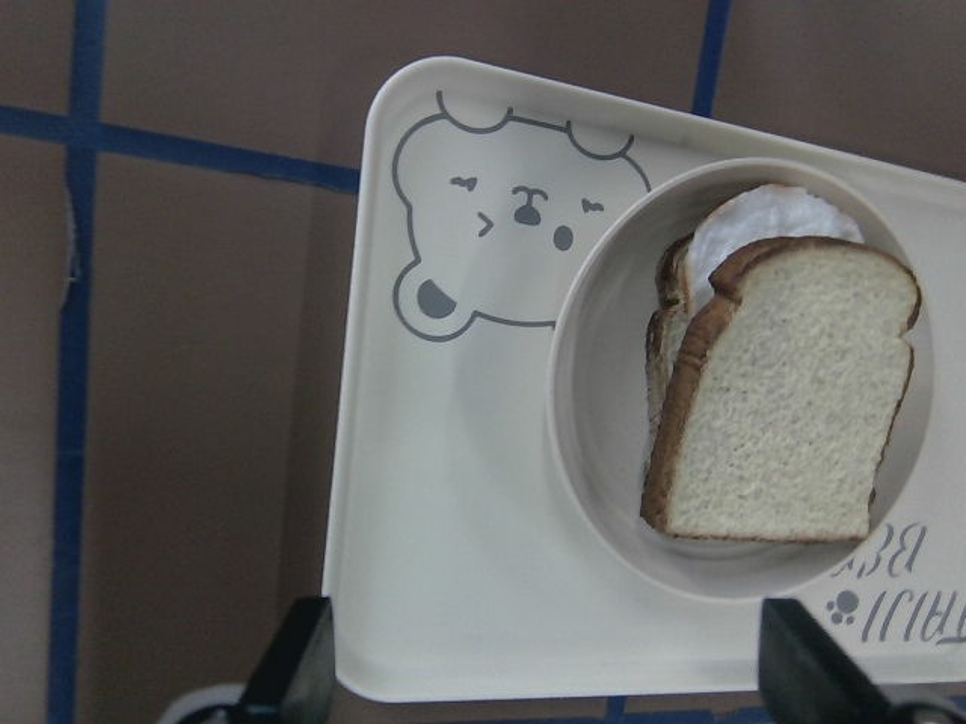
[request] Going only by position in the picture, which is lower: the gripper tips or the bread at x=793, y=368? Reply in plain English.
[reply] The gripper tips are lower in the picture.
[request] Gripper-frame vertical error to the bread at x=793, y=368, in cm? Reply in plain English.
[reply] According to the wrist camera, the bread at x=793, y=368 sits relative to the claw's center line at 4.1 centimetres up.
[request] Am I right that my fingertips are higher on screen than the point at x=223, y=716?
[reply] Yes.
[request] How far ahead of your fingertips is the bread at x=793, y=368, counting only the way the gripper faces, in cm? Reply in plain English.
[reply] The axial distance from the jaws to the bread at x=793, y=368 is 13.5 centimetres.
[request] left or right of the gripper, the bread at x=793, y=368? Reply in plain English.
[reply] To center on the bread at x=793, y=368, the arm must translate right.
